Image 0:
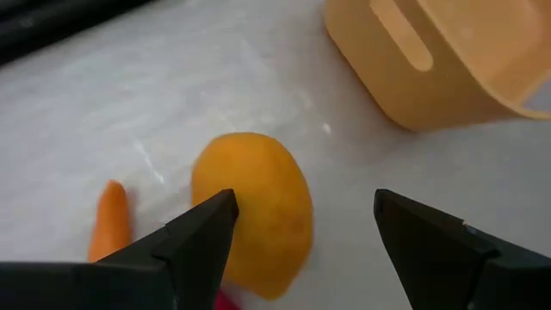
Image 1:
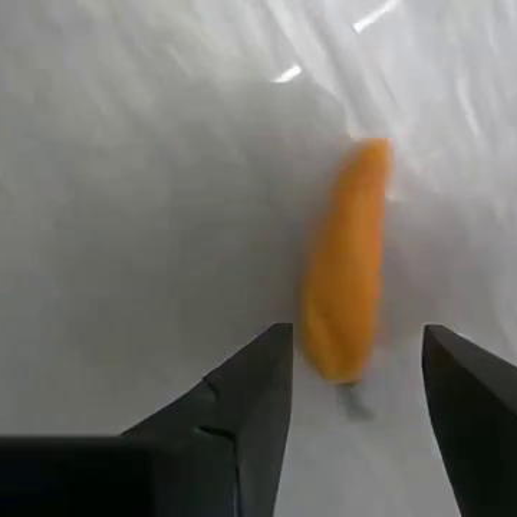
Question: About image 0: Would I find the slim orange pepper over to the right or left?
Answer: Left.

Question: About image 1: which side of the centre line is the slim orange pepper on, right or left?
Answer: Right.

